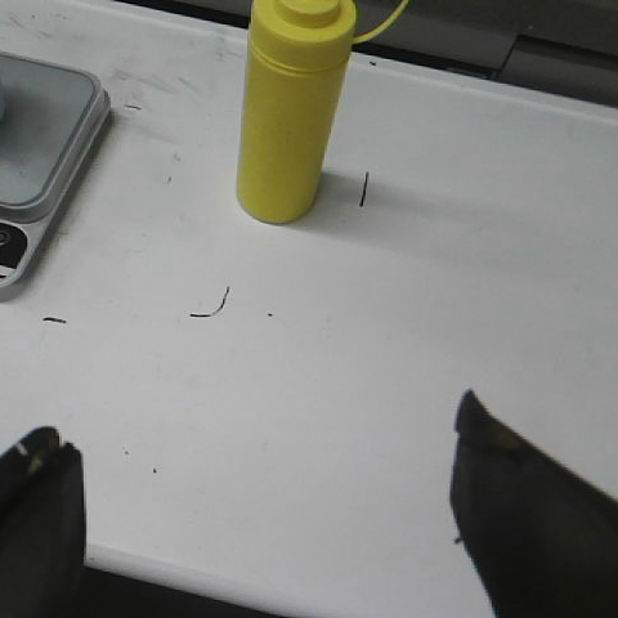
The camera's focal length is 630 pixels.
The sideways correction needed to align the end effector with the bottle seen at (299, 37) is 0.8 in right.
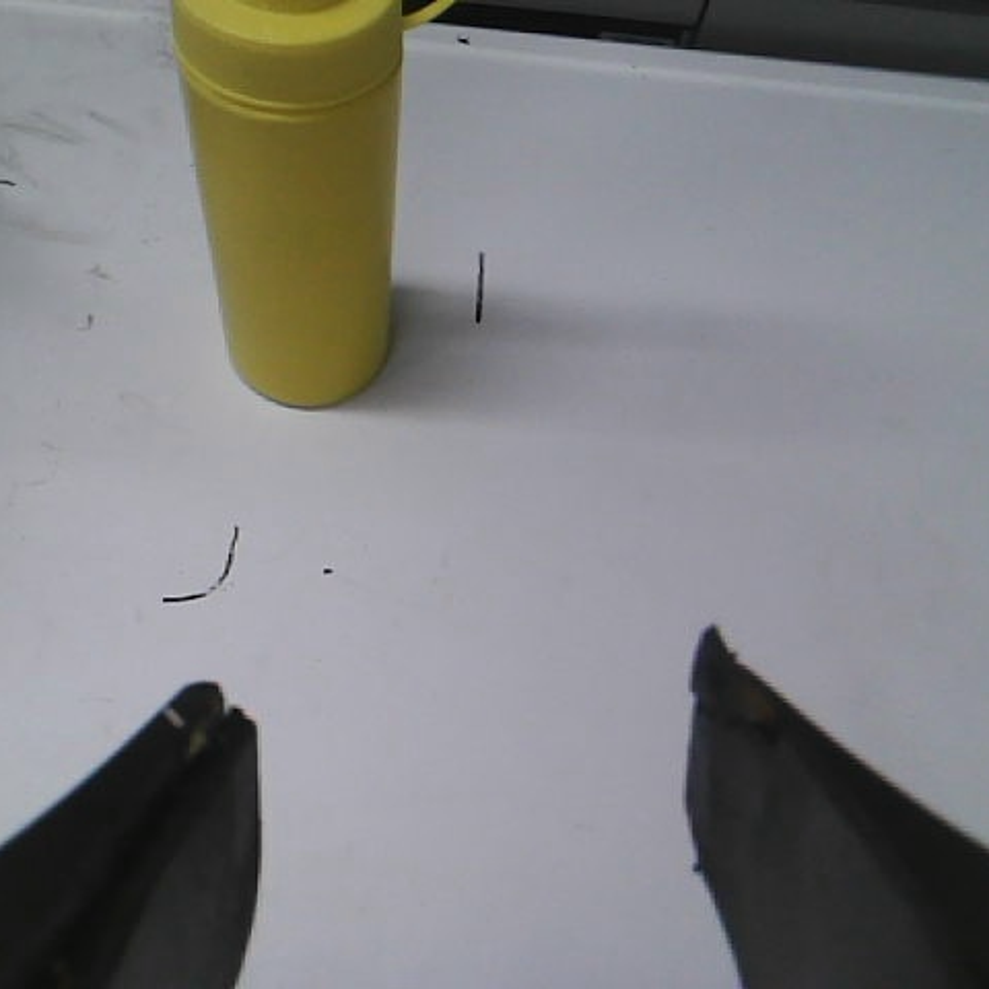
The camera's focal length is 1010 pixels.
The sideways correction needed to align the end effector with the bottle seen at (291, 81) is 1.7 in left.
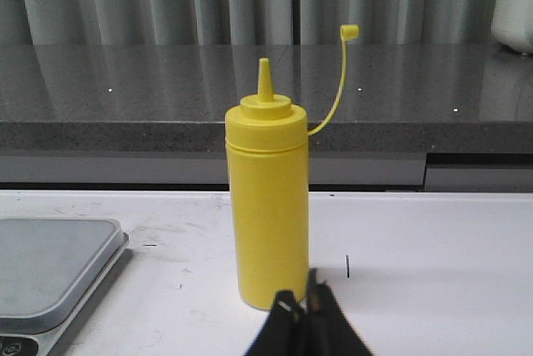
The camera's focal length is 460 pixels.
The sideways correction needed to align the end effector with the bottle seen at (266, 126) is 1.0 in left.
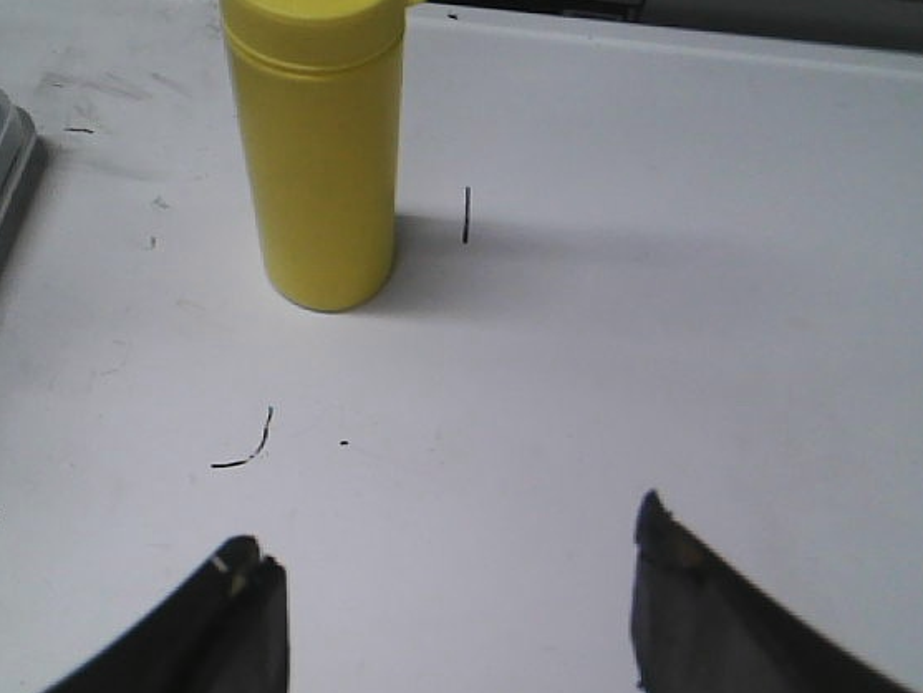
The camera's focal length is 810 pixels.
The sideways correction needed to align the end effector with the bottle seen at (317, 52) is 1.7 in left.
